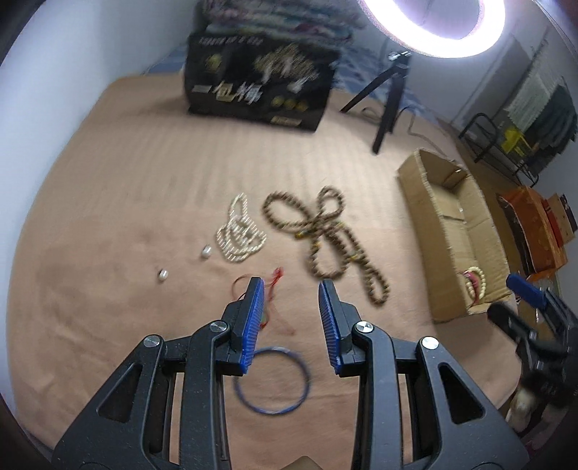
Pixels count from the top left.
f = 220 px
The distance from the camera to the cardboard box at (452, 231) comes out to 31.0 cm.
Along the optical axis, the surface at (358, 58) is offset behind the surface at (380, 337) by 76.2 cm.
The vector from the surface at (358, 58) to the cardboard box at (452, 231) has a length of 100.4 cm.
